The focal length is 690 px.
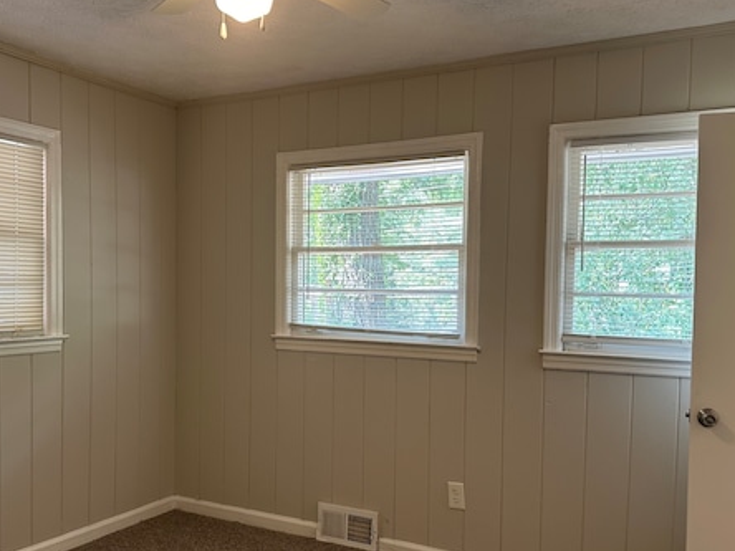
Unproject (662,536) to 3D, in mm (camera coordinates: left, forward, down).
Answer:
(-1222, 2918, 1088)

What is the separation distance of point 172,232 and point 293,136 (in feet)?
3.06

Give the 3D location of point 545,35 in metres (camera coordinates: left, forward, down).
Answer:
(-0.73, 2.99, -0.98)

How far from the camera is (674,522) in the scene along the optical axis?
2.91m

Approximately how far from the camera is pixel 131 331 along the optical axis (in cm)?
372

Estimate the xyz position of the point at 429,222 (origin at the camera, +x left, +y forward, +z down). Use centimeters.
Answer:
(-29, 340, -25)

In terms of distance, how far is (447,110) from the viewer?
11.0 feet

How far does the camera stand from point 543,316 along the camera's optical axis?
3.12m

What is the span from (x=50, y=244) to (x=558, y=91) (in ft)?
8.01

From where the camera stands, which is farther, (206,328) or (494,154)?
(206,328)

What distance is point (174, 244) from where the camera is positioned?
400 centimetres

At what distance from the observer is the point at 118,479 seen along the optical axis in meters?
3.62

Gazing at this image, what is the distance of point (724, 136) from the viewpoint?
2.62m

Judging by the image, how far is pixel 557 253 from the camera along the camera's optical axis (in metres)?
3.11

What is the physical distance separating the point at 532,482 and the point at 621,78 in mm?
1788

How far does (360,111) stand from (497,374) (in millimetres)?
1464

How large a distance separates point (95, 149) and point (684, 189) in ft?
8.99

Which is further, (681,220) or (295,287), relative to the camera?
(295,287)

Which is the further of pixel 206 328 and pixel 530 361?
pixel 206 328

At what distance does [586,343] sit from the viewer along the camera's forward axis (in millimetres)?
3066

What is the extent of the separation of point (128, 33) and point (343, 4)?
1.19 meters
